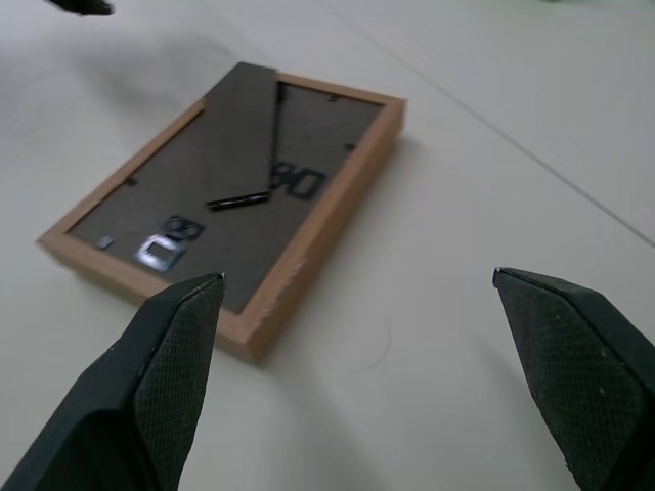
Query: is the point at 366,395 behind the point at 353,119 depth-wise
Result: No
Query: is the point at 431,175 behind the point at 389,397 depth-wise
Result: Yes
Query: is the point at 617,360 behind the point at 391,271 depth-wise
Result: No
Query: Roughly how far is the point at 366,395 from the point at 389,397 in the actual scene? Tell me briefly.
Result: I'd say 0.9 centimeters.
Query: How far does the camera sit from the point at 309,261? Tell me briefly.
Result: I'd estimate 17.7 centimeters.
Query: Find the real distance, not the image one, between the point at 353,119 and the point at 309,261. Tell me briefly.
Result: The distance is about 9.6 centimeters.
